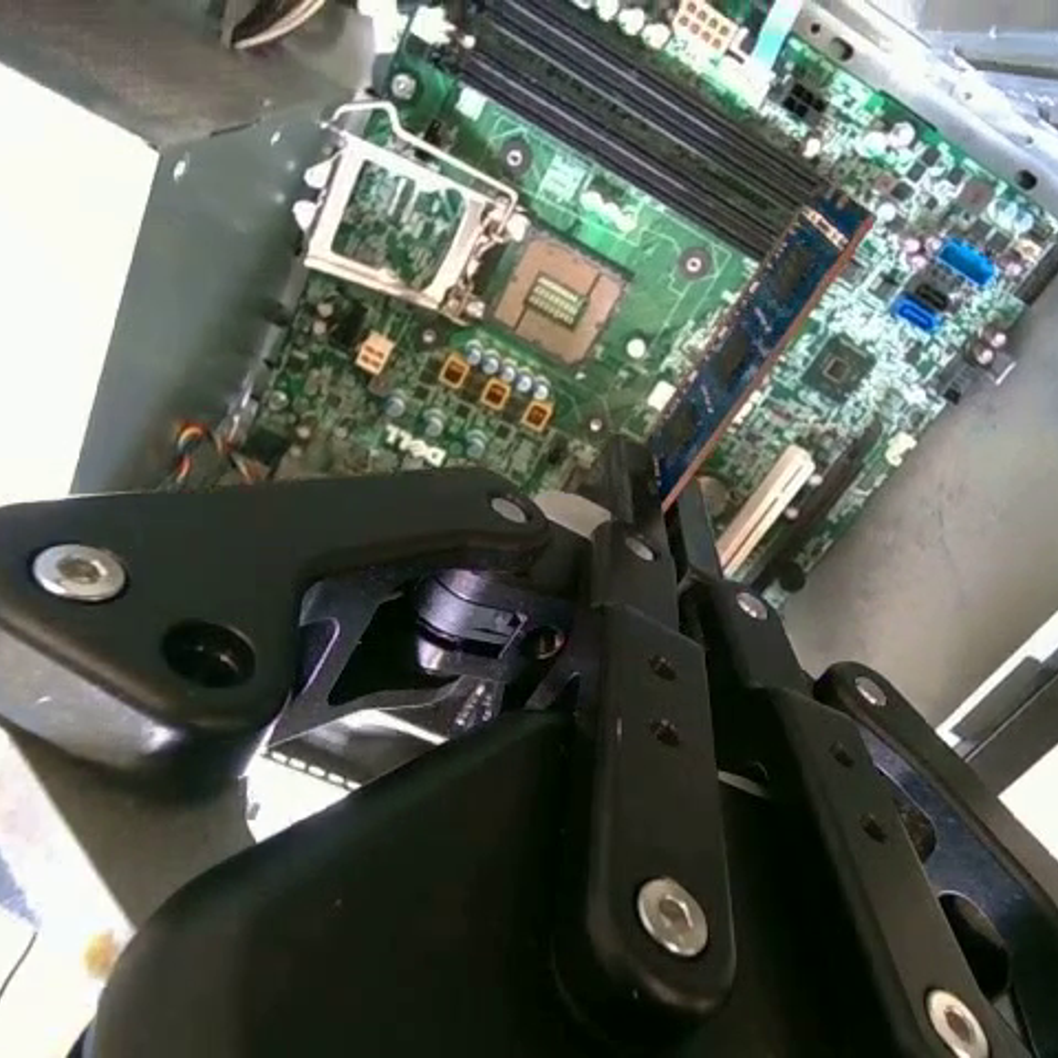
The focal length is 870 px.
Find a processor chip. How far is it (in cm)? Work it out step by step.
Location: (560, 296)
Edge pixels: (512, 273), (602, 324)
Span in the image = sqrt((602 - 512)^2 + (324 - 273)^2) = 103 px
Physical span ≈ 3.9 cm
Distance = focal length * physical span / span in the image = 870 * 3.9 / 103 = 32.9 cm
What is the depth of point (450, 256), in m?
0.322
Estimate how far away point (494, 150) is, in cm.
30.7
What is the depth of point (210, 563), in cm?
7.8
